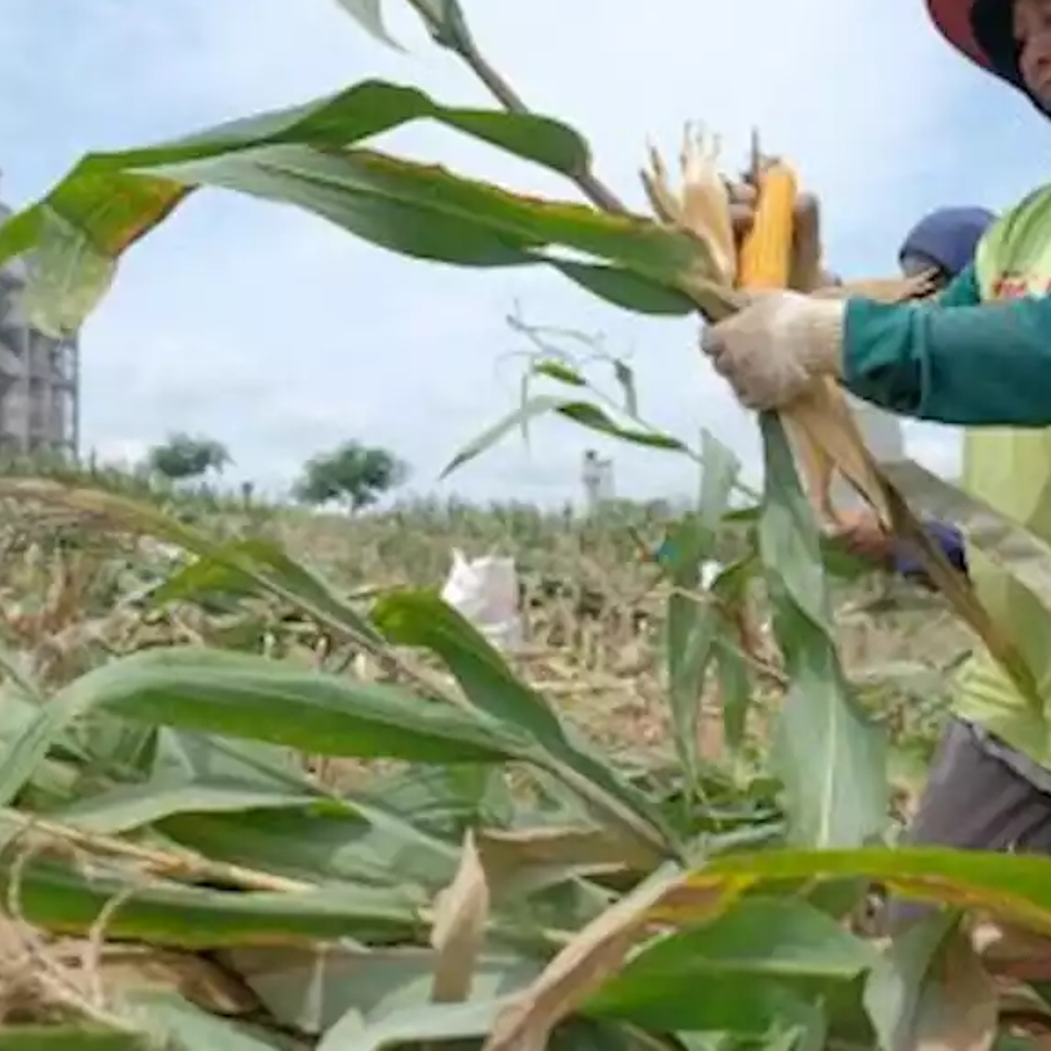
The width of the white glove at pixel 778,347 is 10 cm.
